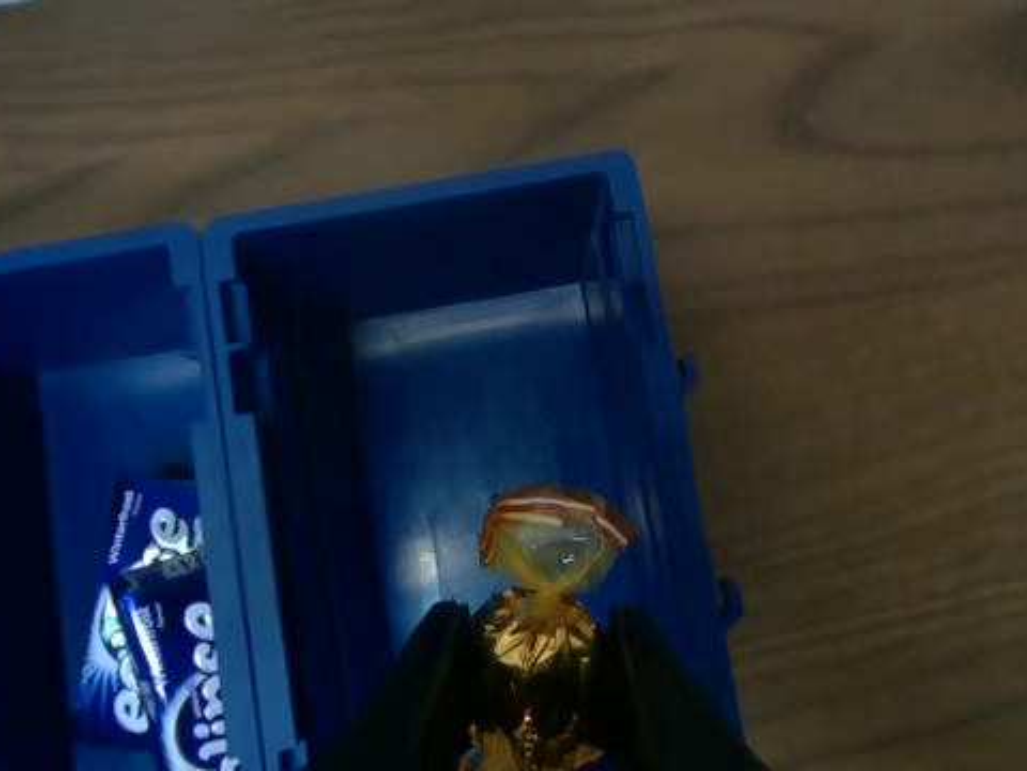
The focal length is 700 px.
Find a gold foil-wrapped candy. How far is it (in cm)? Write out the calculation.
Location: (553, 536)
Endpoints: (475, 625), (598, 635)
Apparent span = sqrt((598 - 475)^2 + (635 - 625)^2) = 123 px
Physical span: about 1.5 cm
Depth = focal length * physical span / apparent span = 700 * 1.5 / 123 = 8.5 cm
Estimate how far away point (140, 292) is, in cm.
17.8
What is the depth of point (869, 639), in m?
0.228
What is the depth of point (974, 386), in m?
0.241
